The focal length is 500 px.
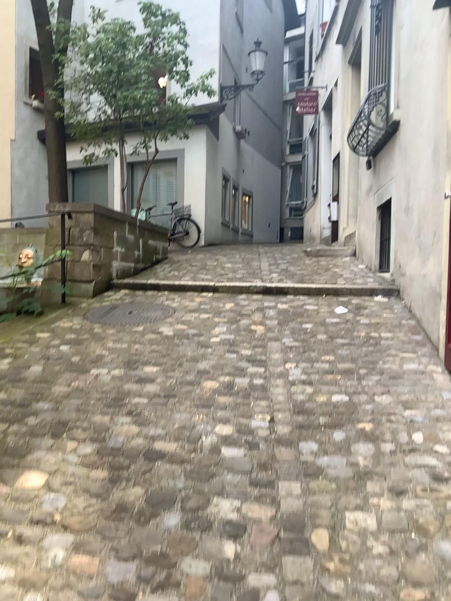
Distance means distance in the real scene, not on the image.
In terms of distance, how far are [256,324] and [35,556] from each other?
2.37m

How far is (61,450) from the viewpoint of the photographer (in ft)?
6.61

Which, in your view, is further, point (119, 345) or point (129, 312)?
point (129, 312)

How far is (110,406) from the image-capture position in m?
2.38

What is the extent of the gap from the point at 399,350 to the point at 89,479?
2.05m

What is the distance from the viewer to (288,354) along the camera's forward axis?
3.07 metres

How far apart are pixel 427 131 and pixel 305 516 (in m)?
3.14

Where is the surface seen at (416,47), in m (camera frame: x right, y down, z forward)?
(1.38, -1.78, 3.60)

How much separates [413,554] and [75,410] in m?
1.54

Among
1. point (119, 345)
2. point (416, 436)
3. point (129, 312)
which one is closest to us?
point (416, 436)

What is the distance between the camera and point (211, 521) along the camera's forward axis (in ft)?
5.40

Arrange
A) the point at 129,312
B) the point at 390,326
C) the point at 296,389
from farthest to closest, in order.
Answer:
the point at 129,312
the point at 390,326
the point at 296,389

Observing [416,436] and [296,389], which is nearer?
[416,436]

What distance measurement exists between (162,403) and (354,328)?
5.46 ft

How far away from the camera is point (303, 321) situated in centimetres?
371

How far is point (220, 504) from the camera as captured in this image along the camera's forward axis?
173cm

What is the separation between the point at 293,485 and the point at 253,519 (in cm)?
23

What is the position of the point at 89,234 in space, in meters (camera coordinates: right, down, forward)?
(-1.25, -0.55, 4.63)

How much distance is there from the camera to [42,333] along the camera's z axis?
3414mm

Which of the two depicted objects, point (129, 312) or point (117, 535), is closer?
point (117, 535)

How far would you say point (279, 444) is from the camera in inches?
82.8

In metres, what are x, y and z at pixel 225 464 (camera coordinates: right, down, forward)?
(0.00, 0.67, 1.96)

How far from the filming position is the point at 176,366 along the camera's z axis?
9.43 feet
